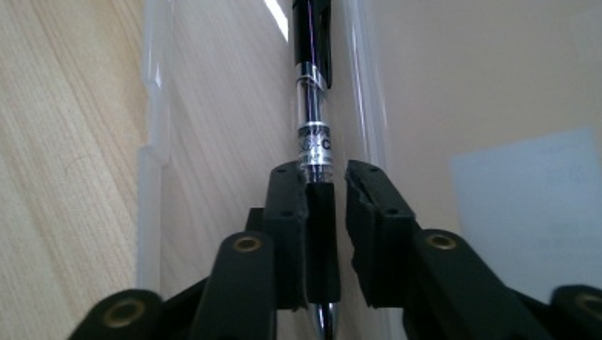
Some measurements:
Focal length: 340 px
d(the surface at (599, 43), the glossy black pen located at (313, 96)) ... 15.8 cm
d(the surface at (85, 122), the surface at (216, 60)) ... 5.2 cm
d(the surface at (364, 253), the surface at (444, 196)) ... 7.1 cm
d(the surface at (359, 116), the surface at (116, 273)) ... 10.4 cm
depth to the glossy black pen located at (313, 96) ... 12.0 cm
